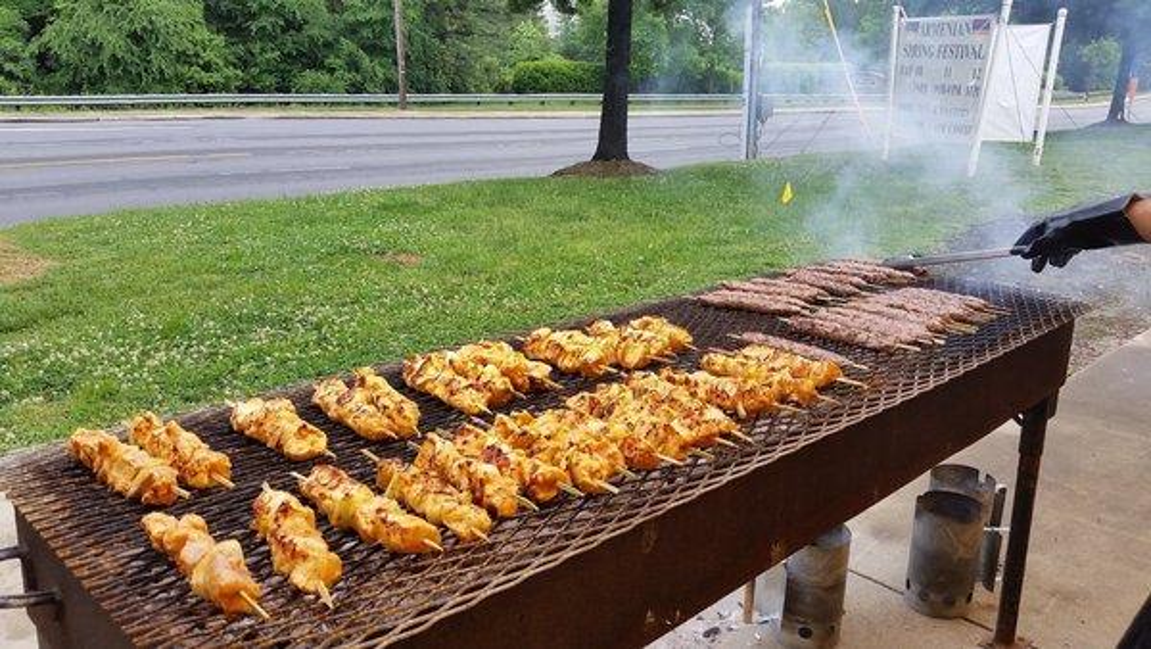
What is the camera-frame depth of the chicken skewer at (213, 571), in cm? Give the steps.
Edges: (170, 514), (260, 618)
True span across the view ≈ 28.6 cm
Span in the image = sqrt((260 - 170)^2 + (618 - 514)^2) = 138 px
Focal length ≈ 900 px
Depth = focal length * true span / span in the image = 900 * 28.6 / 138 = 186.5 cm
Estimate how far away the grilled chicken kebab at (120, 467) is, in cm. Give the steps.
Edges: (69, 436), (187, 496)
True span across the view ≈ 34.0 cm
Span in the image = sqrt((187 - 69)^2 + (496 - 436)^2) = 132 px
Depth = focal length * true span / span in the image = 900 * 34.0 / 132 = 231.8 cm
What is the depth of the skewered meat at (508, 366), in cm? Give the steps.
Edges: (469, 343), (549, 387)
True span across the view ≈ 32.8 cm
Span in the image = sqrt((549 - 469)^2 + (387 - 343)^2) = 91 px
Depth = focal length * true span / span in the image = 900 * 32.8 / 91 = 324.4 cm
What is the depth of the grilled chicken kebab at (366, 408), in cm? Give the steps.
Edges: (330, 377), (408, 439)
True span across the view ≈ 30.7 cm
Span in the image = sqrt((408 - 330)^2 + (439 - 377)^2) = 100 px
Depth = focal length * true span / span in the image = 900 * 30.7 / 100 = 276.3 cm
